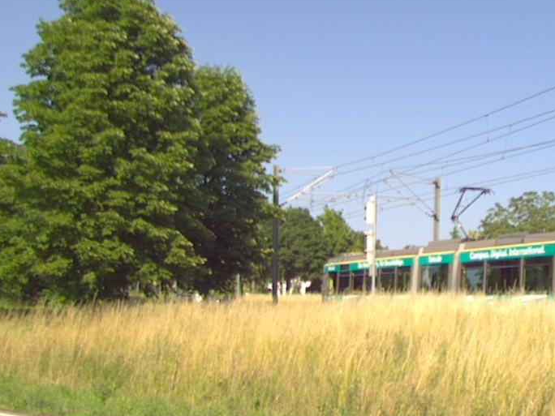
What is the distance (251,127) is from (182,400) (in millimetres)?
21916

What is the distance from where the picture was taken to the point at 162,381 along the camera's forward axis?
1126 centimetres

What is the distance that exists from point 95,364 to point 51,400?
1.99 metres

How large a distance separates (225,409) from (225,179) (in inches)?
856

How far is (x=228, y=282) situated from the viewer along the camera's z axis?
108ft

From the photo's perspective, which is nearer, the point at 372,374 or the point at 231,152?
the point at 372,374

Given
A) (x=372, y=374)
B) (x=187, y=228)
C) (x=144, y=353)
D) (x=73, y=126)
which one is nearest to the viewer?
(x=372, y=374)

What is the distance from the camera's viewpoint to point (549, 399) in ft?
25.2

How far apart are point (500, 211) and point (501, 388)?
72.8 meters

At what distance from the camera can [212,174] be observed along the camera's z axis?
31.9 m

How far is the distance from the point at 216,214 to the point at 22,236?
7491 millimetres

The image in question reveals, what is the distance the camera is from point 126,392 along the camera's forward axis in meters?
11.7

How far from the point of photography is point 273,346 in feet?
41.3

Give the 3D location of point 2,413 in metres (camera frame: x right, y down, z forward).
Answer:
(-3.50, 2.56, 10.30)

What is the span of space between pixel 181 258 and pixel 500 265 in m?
11.5

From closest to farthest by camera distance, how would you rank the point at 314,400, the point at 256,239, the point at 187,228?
the point at 314,400, the point at 187,228, the point at 256,239

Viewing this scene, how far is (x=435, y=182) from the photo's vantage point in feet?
137

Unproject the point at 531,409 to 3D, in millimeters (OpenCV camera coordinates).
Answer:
(2563, 1968, 7936)

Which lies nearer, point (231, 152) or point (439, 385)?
point (439, 385)

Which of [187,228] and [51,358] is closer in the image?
[51,358]

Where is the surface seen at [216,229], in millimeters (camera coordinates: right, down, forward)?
(-2293, 828, 30936)

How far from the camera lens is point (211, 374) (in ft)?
35.0

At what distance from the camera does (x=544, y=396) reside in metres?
7.74
